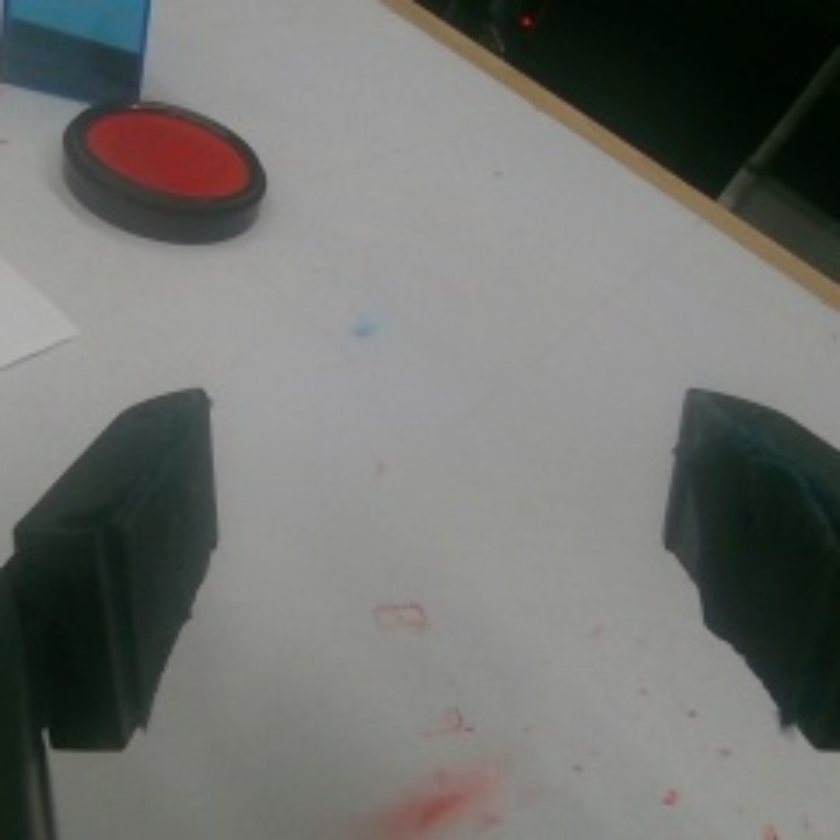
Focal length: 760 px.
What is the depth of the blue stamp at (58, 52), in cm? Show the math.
True span: about 5.0 cm
Endpoints: (1, 52), (145, 52)
Apparent span = 145 - 1 = 144 px
Depth = focal length * true span / apparent span = 760 * 5.0 / 144 = 26.4 cm
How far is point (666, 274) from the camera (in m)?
0.364
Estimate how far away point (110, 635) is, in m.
0.072
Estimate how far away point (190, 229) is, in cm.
24.9
